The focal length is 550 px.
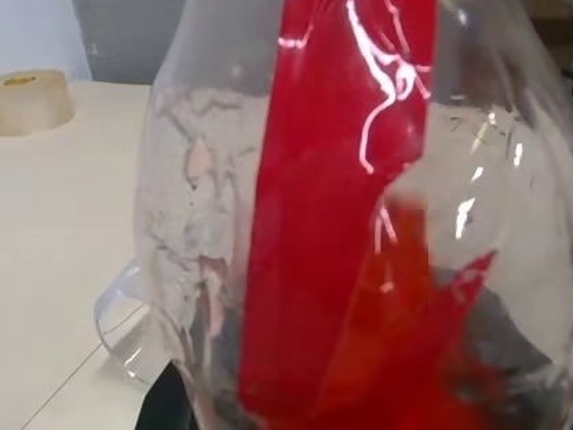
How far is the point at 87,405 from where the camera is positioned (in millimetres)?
278

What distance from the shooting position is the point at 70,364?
304 millimetres

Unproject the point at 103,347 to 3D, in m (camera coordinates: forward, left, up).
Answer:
(0.313, 0.105, -0.077)

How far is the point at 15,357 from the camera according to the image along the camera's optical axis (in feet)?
1.03

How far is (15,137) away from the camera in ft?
2.15

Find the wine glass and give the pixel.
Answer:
(124,316)

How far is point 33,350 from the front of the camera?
12.45 inches

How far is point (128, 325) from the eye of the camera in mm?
319

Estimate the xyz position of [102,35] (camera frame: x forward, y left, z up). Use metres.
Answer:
(0.864, 0.288, 0.282)

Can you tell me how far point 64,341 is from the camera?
321 millimetres

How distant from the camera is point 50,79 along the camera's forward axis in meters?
0.67
